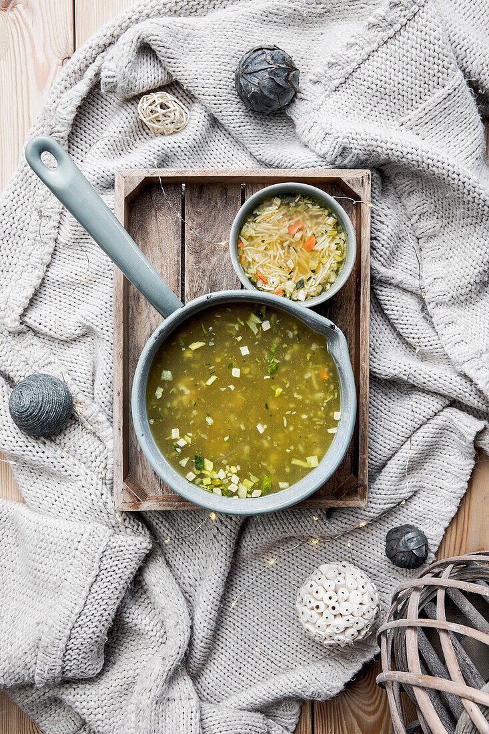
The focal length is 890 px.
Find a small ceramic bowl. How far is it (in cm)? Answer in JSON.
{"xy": [305, 191], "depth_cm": 78.8}
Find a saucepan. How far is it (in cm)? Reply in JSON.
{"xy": [175, 317], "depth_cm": 73.0}
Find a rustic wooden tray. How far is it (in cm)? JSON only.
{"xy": [217, 271], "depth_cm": 83.5}
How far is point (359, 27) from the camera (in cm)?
84.0
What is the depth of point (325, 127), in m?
0.84
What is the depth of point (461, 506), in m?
0.88
